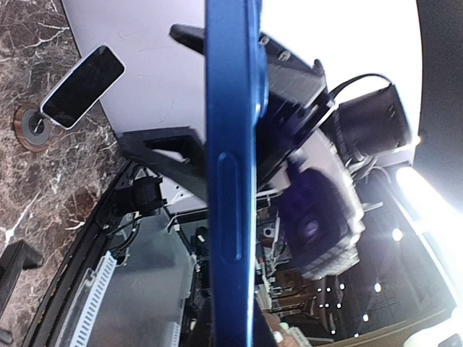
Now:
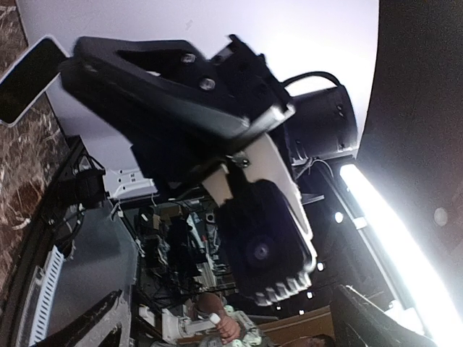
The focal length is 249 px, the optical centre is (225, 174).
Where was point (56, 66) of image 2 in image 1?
[112, 74]
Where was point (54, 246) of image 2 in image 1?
[108, 252]
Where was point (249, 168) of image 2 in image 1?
moved
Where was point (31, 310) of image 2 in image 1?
[78, 309]
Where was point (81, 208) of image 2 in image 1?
[137, 216]
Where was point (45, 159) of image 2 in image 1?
[101, 167]
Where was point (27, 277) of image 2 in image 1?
[77, 277]
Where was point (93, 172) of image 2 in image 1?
[150, 180]
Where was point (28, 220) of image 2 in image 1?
[83, 223]
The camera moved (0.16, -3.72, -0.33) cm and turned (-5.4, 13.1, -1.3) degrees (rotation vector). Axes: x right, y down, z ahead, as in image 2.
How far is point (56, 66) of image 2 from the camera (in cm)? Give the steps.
Same point in image 1: (112, 74)
Lens distortion: too large to triangulate
Depth: about 29.2 cm
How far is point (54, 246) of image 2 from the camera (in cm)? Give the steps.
Same point in image 1: (108, 252)
Lens distortion: too large to triangulate
Depth: about 44.4 cm
